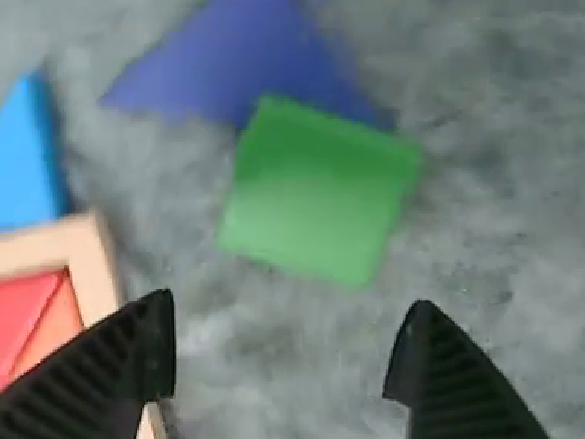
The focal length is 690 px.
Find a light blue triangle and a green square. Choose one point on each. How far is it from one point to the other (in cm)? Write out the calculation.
Light blue triangle: pixel (12, 188), depth ~ 16.6 cm
Green square: pixel (324, 181), depth ~ 14.7 cm
Gap across the image ~ 7.2 cm
Depth gap = 16.6 - 14.7 = 1.9 cm
Distance = sqrt(gap across the image**2 + depth gap**2) = sqrt(7.2**2 + 1.9**2) = 7.4 cm
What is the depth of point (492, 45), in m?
0.151
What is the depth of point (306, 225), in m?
0.151
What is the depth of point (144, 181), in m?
0.169
